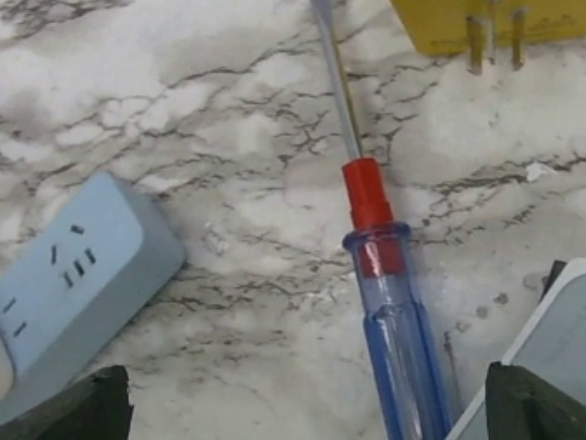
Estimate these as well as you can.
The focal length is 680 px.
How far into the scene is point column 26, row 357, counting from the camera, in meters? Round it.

0.26 m from the camera.

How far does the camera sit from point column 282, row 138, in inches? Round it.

I'd estimate 11 in.

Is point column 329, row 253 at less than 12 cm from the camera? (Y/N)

N

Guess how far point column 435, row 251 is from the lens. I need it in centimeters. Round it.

Its depth is about 24 cm.

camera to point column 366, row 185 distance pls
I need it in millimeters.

Around 234 mm.

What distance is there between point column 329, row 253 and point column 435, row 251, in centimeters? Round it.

They're about 4 cm apart.

